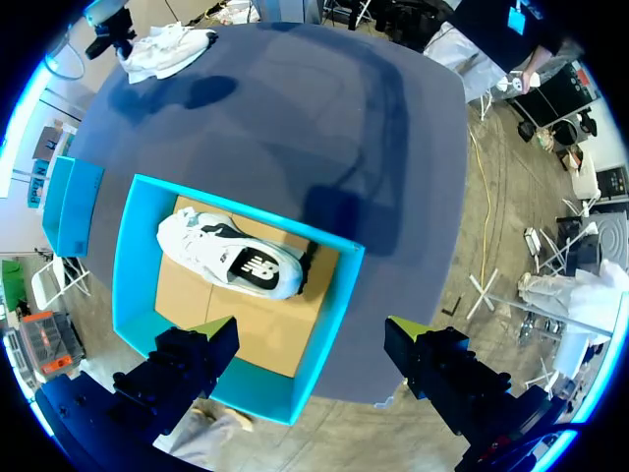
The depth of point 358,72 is 0.380 m.
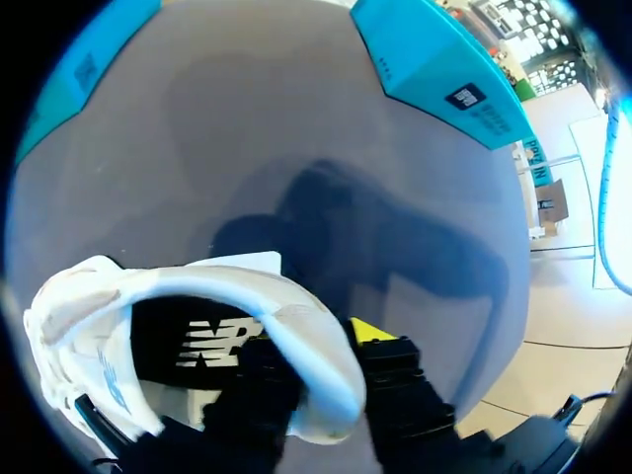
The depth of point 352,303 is 0.178 m.
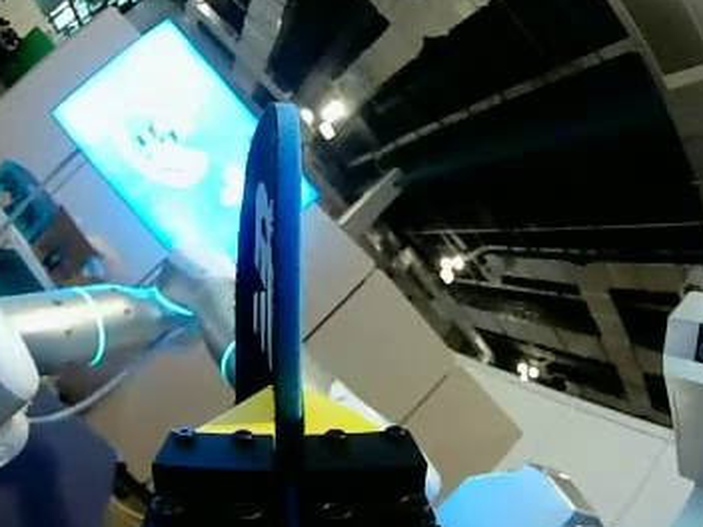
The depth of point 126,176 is 1.485 m.
